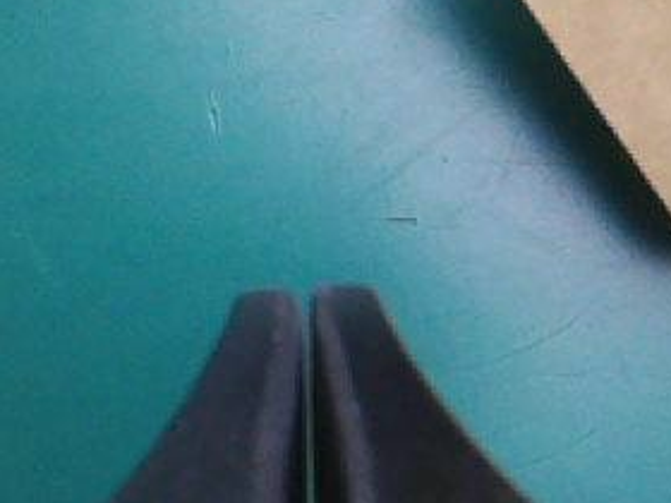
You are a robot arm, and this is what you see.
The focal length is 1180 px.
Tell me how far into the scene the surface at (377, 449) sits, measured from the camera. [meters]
about 0.089 metres

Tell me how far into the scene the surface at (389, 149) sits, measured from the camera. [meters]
about 0.283 metres

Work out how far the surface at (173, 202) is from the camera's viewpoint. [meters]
about 0.285 metres

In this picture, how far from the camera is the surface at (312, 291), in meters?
about 0.287 metres

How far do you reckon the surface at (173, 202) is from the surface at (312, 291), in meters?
about 0.039 metres

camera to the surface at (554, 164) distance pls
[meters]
about 0.283 metres

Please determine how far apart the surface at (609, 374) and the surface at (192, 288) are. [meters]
about 0.100 metres

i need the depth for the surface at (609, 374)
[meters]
about 0.288 metres

